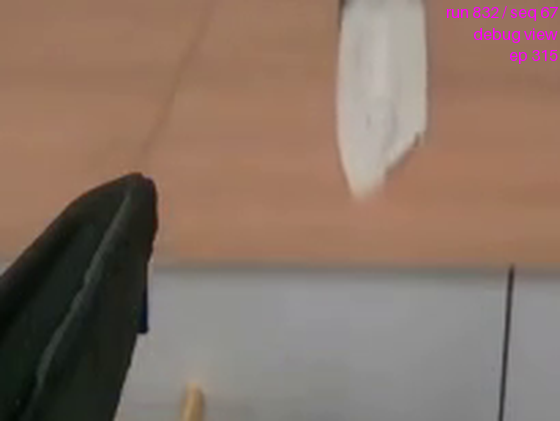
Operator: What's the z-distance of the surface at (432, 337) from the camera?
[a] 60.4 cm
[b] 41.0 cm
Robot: b
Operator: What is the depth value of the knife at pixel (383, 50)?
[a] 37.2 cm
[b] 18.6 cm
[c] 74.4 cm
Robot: a
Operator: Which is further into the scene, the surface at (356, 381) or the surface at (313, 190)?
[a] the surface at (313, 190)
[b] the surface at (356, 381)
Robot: b
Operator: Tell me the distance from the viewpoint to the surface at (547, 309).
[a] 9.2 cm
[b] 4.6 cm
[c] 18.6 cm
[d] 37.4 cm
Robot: d
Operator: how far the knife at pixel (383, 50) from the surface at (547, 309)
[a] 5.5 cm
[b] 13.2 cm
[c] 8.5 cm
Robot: b
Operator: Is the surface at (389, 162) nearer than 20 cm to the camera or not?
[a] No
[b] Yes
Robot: a
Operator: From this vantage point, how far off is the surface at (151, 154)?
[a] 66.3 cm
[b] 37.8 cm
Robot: b
